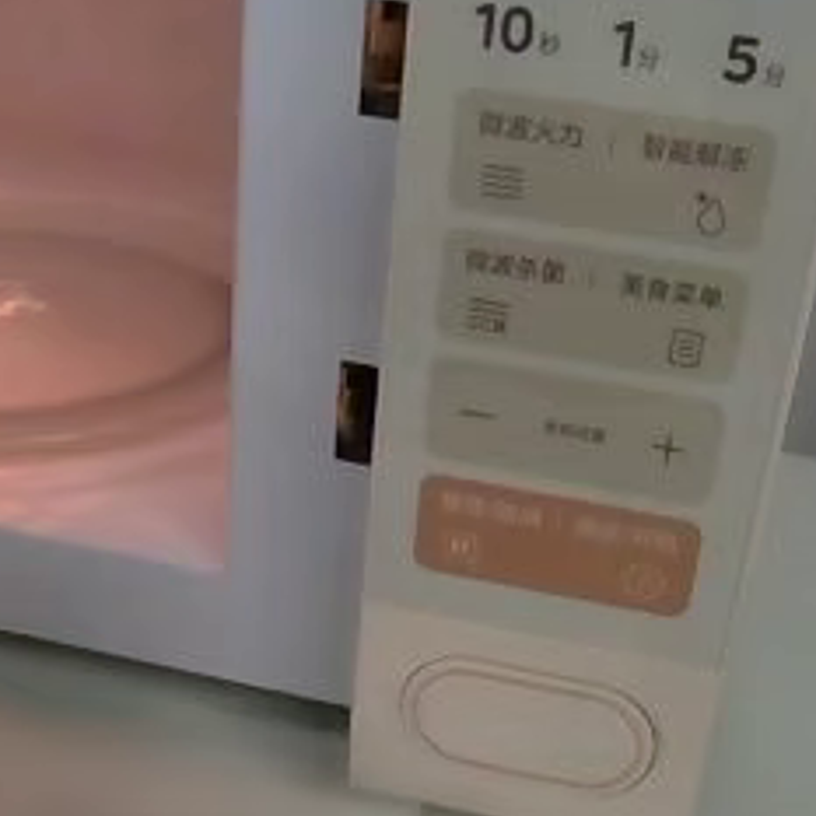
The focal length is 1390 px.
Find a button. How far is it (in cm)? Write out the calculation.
Position in the image: (499, 716)
Opposite edges: (406, 697), (652, 750)
Size in pixels = sqrt((652 - 406)^2 + (750 - 697)^2) = 252 px
Actual size ≈ 5.6 cm
Distance = focal length * actual size / size in pixels = 1390 * 5.6 / 252 = 30.9 cm
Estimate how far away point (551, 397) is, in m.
0.275
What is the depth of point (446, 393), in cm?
28.0
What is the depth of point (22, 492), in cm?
37.3
